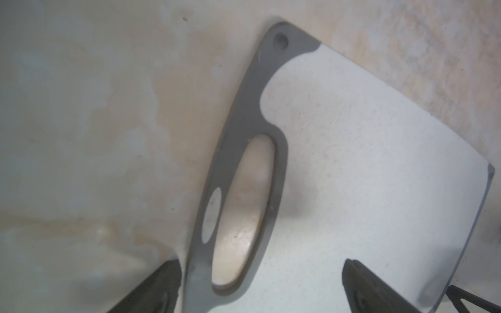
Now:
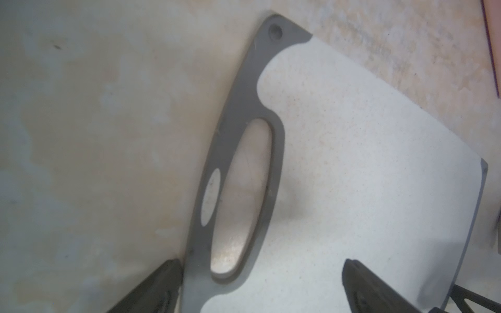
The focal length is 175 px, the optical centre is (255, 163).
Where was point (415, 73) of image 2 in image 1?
[462, 69]
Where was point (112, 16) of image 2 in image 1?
out of view
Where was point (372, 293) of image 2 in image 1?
on the gripper
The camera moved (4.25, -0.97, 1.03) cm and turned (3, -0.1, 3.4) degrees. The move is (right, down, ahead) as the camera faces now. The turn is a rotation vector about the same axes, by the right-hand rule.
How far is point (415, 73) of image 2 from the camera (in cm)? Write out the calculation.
Same point in image 1: (462, 69)
Lens distortion: small, but non-square pixels can throw off triangulation
Estimated depth ~ 14.5 cm
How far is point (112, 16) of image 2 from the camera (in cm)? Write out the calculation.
Same point in image 1: out of view, so can't triangulate
Estimated depth ~ 7.0 cm
